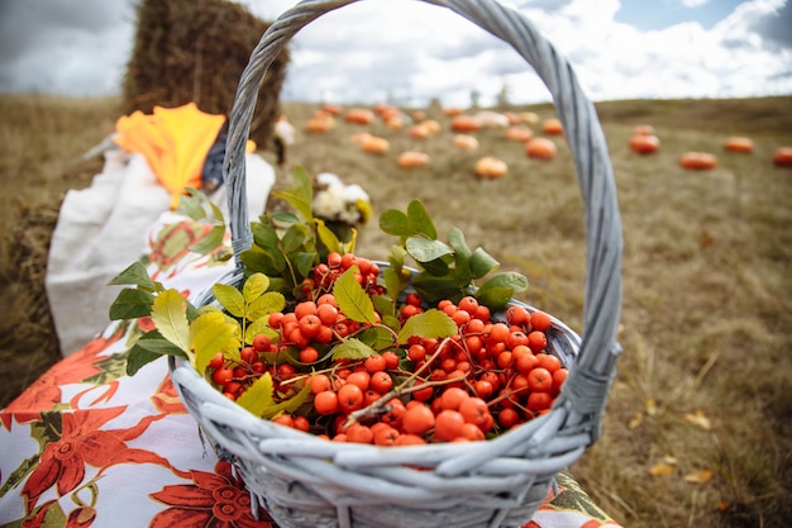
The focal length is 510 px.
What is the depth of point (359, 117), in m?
5.117
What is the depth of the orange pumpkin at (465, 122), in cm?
500.0
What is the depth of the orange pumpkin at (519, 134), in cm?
468.6
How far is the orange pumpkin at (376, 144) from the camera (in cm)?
413.3
